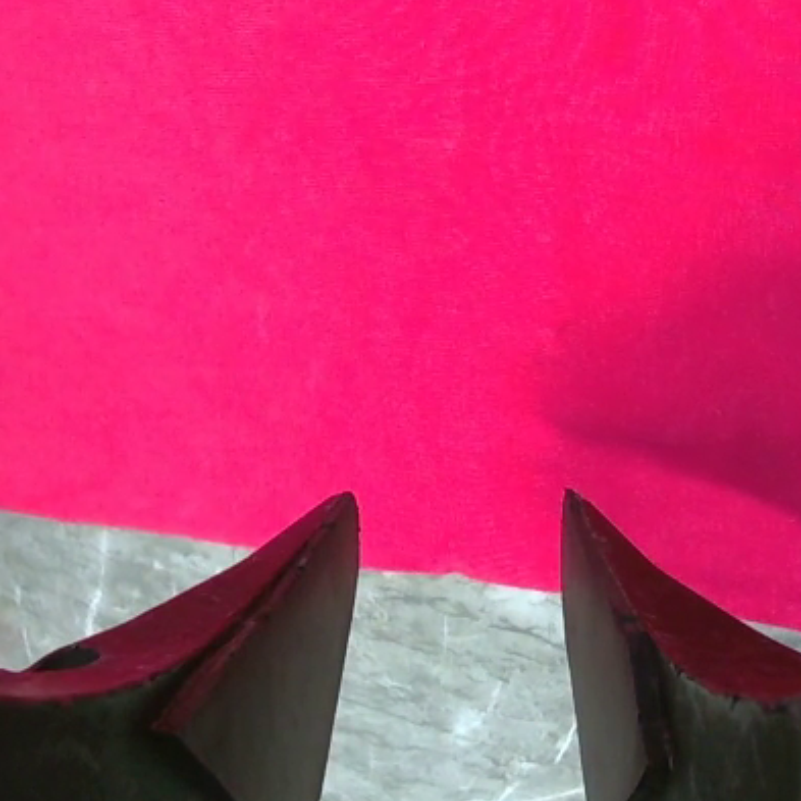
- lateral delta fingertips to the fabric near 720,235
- 4.6 centimeters right
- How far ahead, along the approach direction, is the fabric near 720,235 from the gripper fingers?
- 3.2 centimeters
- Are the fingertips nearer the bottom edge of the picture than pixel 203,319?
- yes
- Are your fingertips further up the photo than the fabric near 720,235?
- no
